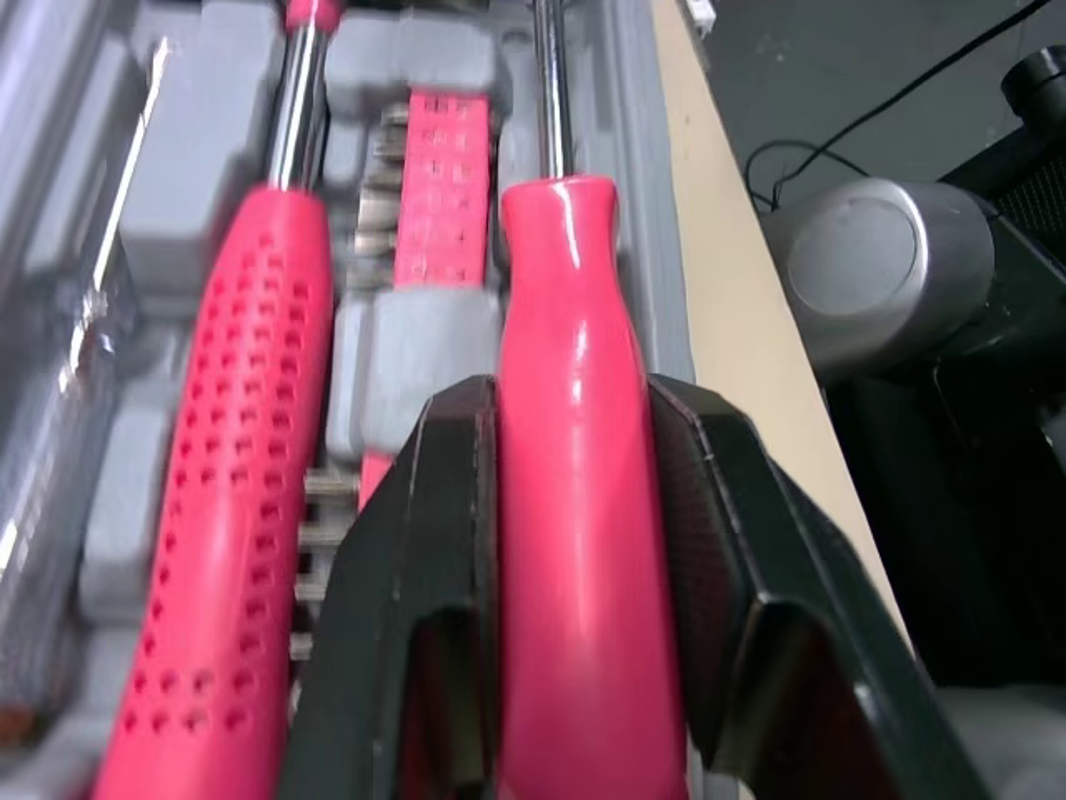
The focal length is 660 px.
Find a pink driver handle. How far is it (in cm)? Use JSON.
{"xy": [202, 724], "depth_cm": 8.1}
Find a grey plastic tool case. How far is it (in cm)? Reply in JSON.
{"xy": [72, 54], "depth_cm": 13.2}
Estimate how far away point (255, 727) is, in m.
0.083
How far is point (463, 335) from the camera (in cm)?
11.2
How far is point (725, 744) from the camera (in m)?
0.064
